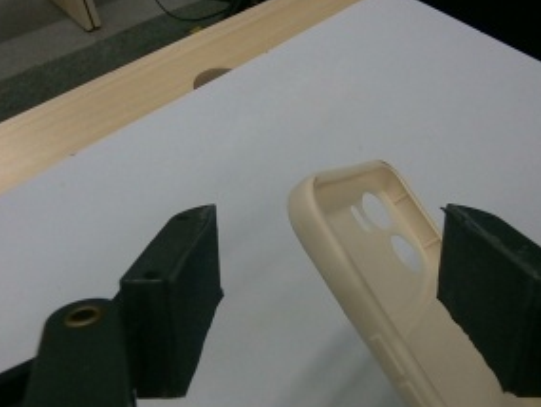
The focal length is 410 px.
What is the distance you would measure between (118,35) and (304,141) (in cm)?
145.3

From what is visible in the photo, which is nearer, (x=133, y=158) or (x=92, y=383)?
(x=92, y=383)

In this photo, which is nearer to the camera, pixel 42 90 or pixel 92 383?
pixel 92 383

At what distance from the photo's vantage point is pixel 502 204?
292 millimetres

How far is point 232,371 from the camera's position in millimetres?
229

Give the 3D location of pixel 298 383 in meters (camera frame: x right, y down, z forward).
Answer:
(0.016, 0.099, 0.225)

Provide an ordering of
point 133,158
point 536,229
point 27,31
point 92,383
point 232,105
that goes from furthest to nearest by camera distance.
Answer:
point 27,31 > point 232,105 > point 133,158 > point 536,229 > point 92,383

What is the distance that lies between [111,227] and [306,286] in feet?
0.450

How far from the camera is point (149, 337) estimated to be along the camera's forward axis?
0.239ft

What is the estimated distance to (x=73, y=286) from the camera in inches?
10.19

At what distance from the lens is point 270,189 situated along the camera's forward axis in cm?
30.3

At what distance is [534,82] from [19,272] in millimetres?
446

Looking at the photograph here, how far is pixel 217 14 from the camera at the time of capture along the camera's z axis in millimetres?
1615

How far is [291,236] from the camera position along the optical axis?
10.99 inches

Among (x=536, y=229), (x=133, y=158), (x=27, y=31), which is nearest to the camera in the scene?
(x=536, y=229)

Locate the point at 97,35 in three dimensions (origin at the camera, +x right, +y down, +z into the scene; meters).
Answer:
(-0.624, -0.611, 1.536)

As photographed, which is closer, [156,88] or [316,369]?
[316,369]

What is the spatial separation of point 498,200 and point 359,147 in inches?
4.38

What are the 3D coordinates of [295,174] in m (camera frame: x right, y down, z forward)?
(0.019, -0.022, 0.311)

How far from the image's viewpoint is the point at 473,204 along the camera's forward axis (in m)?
0.293

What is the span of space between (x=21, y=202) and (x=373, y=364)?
0.257m

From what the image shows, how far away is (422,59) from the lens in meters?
0.392

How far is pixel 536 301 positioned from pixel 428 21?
0.435 meters
